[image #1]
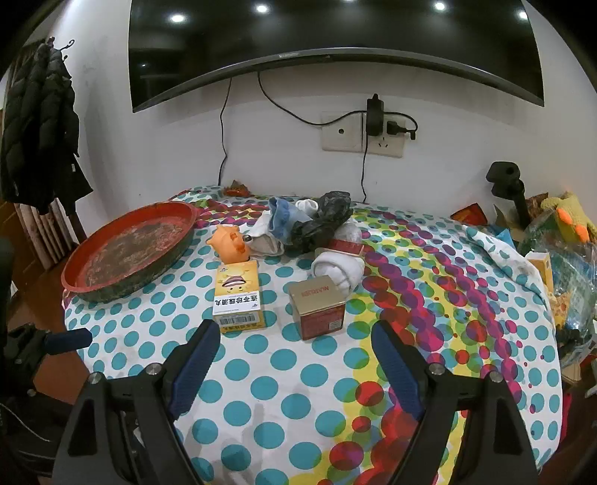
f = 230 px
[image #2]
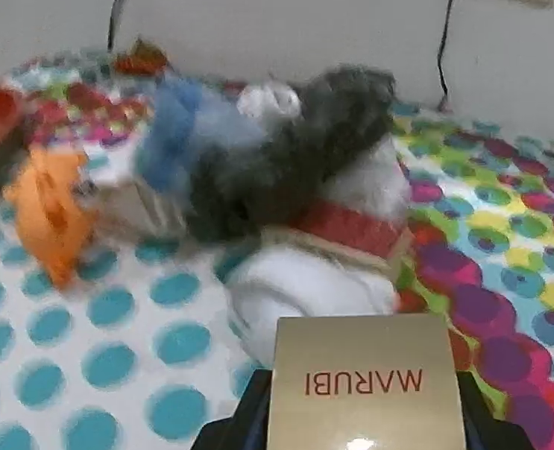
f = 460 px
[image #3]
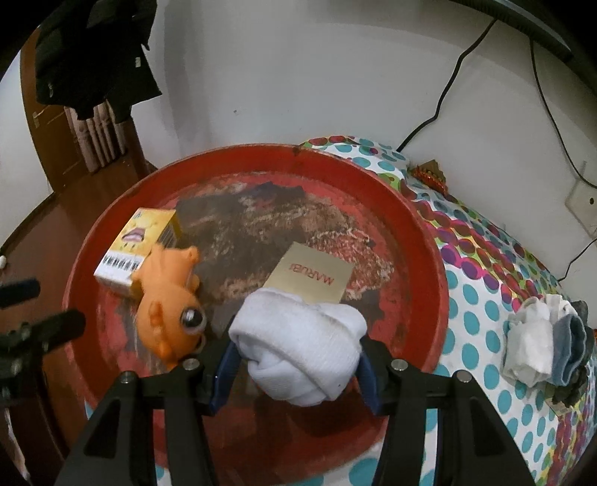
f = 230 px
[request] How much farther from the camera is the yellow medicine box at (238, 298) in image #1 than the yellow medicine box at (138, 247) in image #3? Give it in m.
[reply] 0.073 metres
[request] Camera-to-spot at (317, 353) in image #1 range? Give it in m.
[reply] 0.209 metres
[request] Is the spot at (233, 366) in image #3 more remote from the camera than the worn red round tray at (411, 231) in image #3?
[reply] no
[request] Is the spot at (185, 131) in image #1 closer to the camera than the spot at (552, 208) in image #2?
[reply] no
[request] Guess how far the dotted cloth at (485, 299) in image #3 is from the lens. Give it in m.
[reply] 0.177 metres
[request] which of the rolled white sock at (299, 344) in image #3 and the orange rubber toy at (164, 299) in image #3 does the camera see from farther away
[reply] the orange rubber toy
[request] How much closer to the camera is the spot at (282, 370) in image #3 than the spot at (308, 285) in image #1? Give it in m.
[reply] 0.145 metres
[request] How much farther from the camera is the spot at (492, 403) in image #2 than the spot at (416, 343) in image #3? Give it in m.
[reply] 0.024 metres
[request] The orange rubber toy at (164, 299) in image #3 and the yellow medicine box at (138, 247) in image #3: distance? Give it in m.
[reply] 0.084 metres
